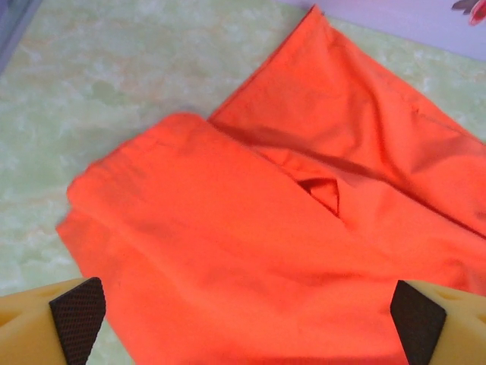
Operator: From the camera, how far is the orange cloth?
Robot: About 30.9 centimetres
